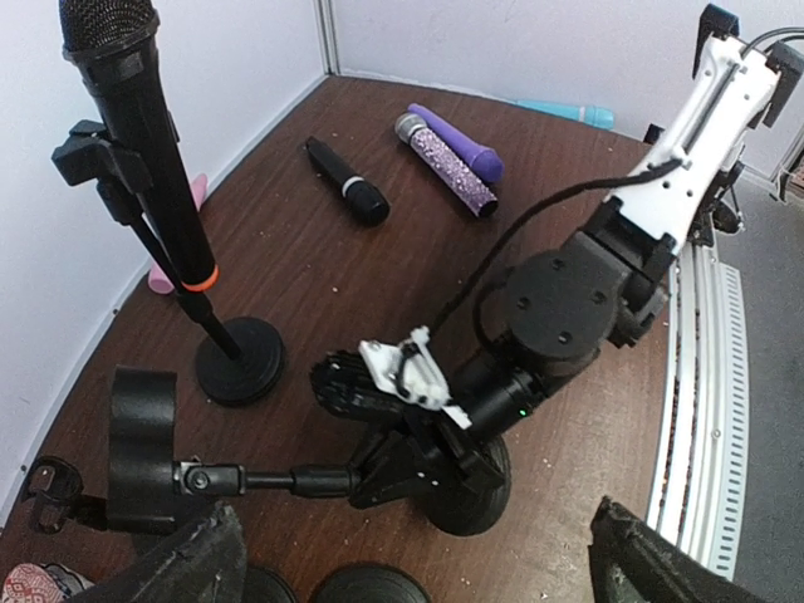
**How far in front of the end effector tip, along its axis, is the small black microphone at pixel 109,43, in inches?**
Around 3.9in.

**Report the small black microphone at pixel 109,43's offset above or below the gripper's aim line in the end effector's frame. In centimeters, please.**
Up 14.2cm.

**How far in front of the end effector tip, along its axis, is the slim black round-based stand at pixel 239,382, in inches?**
Around 11.5in.

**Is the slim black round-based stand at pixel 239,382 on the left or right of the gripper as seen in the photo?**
Left.

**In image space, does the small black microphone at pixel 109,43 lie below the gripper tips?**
No.

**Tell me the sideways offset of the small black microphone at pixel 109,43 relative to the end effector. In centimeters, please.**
Left 13.4cm.

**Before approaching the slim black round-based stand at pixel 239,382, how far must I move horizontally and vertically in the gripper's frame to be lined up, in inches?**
Left 7.5in, then down 6.1in.

